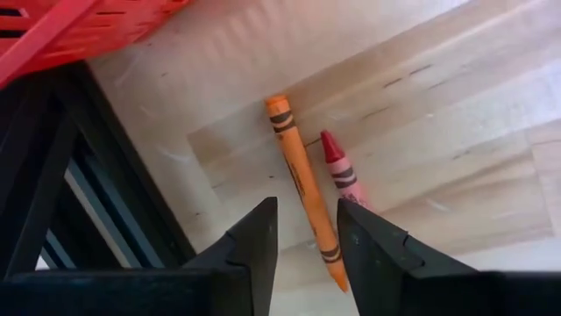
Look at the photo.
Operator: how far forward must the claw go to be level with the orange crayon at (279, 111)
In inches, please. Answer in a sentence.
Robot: The forward offset of the orange crayon at (279, 111) from the gripper's fingertips along the gripper's axis is 0.6 inches.
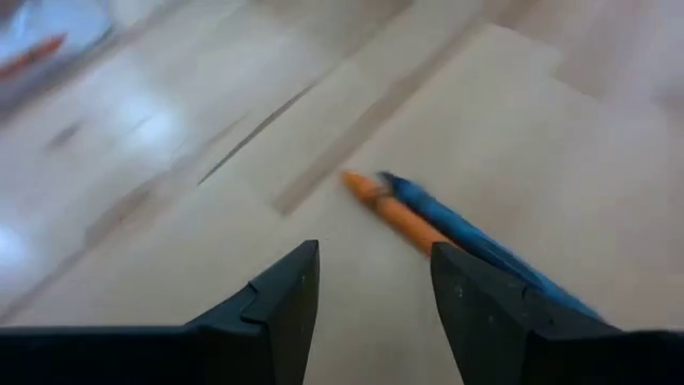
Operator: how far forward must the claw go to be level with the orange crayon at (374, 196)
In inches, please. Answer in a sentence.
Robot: The forward offset of the orange crayon at (374, 196) from the gripper's fingertips along the gripper's axis is 1.4 inches.
